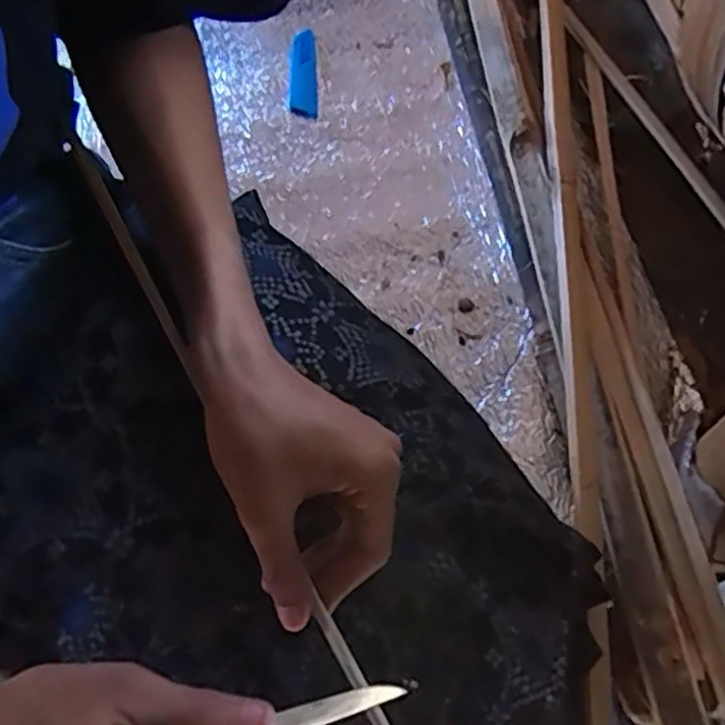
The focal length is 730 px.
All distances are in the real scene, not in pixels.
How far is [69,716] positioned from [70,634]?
0.078 meters

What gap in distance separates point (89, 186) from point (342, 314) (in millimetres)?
153

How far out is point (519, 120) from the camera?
1.896 ft

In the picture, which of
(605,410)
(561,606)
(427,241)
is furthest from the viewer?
(427,241)

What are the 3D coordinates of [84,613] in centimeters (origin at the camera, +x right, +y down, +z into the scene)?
(-13.0, 11.7, 34.2)

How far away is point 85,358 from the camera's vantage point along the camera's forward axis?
36.3 centimetres

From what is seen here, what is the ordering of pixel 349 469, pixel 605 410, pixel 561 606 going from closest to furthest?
pixel 349 469 → pixel 561 606 → pixel 605 410

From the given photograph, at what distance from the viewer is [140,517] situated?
340 millimetres

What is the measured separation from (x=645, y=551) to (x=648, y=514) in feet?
0.082

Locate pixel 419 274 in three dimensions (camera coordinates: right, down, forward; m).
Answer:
(0.044, -0.069, 0.569)

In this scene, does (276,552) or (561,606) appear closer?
(276,552)

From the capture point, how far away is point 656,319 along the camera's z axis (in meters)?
0.556

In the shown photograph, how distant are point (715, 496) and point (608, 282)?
0.614 feet

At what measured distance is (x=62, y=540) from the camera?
13.41 inches

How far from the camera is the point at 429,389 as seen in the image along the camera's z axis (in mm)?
422

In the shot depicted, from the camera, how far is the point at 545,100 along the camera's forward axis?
598 millimetres

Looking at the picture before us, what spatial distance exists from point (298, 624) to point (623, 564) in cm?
22.2

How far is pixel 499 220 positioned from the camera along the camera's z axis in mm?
575

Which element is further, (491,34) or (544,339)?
(491,34)

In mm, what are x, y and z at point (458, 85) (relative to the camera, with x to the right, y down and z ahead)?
(83, -239, 630)

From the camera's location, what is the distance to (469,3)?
644mm

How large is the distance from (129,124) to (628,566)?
0.382 meters

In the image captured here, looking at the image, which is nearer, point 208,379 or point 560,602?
point 208,379
